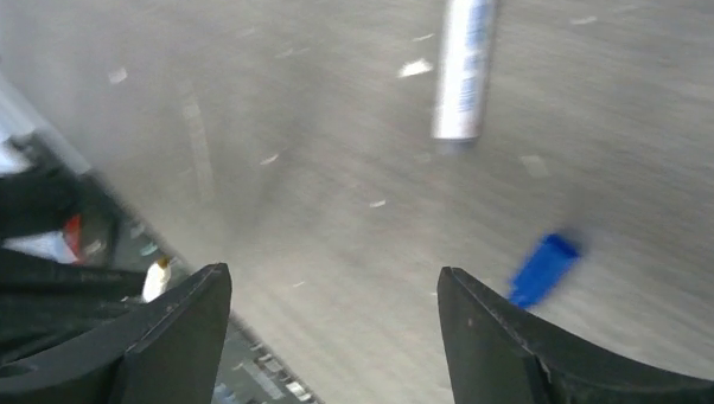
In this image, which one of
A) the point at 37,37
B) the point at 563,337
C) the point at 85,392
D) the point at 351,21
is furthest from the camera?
the point at 37,37

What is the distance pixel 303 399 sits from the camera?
298mm

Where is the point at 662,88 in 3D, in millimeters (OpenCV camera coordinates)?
(93, -35, 158)

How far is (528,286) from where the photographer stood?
0.601 feet

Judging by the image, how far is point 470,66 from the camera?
7.48 inches

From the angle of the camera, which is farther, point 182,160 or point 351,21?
point 182,160

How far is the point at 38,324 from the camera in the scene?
19.6cm

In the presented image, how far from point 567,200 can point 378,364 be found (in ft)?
0.411

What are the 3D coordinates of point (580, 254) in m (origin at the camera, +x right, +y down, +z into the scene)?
(0.078, 0.018, 0.181)

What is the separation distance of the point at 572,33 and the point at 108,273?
20.4 cm

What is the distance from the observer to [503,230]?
0.200m

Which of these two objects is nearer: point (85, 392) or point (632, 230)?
point (85, 392)

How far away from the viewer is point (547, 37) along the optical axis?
0.179m

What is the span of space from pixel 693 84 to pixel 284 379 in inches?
10.04

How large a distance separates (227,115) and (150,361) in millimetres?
241

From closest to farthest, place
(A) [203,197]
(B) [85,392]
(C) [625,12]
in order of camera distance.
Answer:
(B) [85,392], (C) [625,12], (A) [203,197]

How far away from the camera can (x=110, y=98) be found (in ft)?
1.352

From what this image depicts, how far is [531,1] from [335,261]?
0.149 metres

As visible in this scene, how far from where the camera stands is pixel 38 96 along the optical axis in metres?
0.524

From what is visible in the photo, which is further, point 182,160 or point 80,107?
point 80,107

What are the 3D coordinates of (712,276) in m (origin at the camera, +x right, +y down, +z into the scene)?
(0.107, 0.023, 0.156)

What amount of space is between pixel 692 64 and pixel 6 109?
0.690 m

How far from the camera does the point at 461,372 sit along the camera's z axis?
0.119 metres
